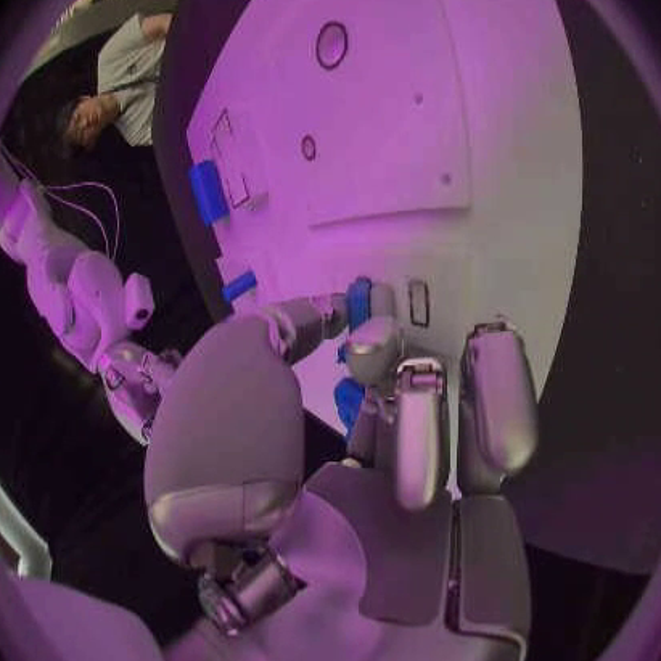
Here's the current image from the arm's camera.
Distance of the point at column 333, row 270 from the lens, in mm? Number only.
151
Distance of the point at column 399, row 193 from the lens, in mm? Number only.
97
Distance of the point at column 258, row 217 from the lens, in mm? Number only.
187
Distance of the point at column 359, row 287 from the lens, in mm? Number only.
126
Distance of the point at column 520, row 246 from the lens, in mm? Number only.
74
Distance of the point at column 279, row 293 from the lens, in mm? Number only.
209
